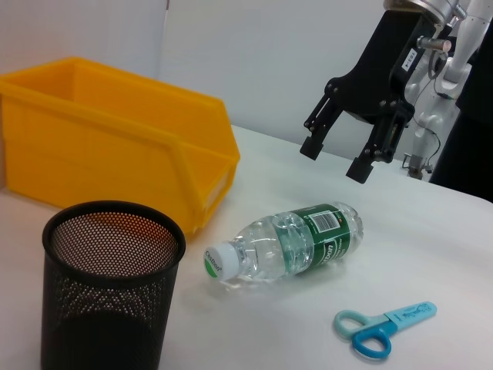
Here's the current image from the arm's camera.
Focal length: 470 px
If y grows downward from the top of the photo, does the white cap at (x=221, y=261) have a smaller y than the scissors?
Yes
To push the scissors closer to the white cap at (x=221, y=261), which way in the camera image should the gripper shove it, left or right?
Left
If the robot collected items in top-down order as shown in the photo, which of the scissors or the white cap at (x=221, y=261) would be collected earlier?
The white cap
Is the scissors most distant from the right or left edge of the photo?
Left
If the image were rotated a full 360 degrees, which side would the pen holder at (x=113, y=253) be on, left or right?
Left
